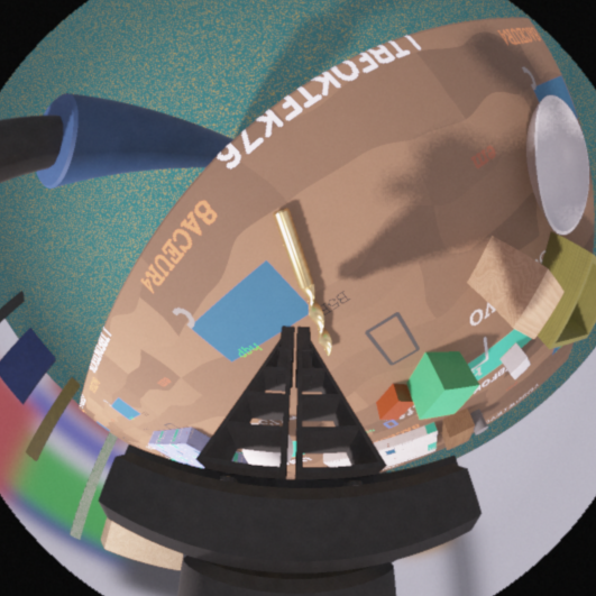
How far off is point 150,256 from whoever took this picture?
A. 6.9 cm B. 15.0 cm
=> B
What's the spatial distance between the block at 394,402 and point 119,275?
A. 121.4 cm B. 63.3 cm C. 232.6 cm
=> A
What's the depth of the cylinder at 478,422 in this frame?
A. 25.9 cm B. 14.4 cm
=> A
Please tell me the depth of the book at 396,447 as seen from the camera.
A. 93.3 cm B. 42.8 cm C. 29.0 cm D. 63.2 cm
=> C
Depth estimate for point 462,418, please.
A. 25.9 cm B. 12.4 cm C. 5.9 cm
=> A
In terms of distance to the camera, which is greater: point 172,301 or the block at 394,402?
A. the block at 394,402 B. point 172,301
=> A
